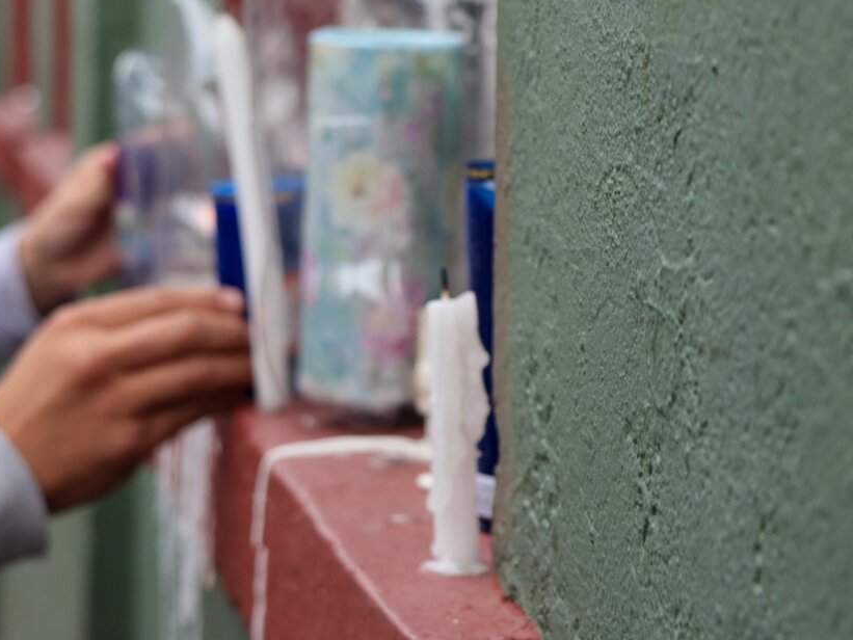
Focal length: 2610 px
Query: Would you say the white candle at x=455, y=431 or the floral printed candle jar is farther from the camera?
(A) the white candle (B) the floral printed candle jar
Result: (B)
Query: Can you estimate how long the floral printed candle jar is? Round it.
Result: 0.2m.
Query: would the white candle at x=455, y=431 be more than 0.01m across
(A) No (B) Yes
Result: (B)
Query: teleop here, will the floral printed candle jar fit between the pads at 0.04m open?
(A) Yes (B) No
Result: (B)
